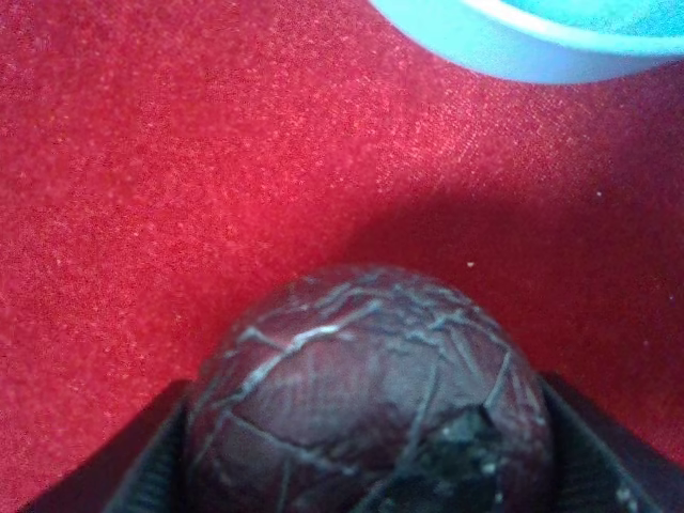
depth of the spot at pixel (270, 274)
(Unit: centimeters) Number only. 15.1
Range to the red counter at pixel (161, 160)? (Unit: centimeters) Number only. 15.2
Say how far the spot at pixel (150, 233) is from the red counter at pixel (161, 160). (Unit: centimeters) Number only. 1.7
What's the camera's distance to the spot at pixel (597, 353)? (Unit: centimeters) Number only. 15.0
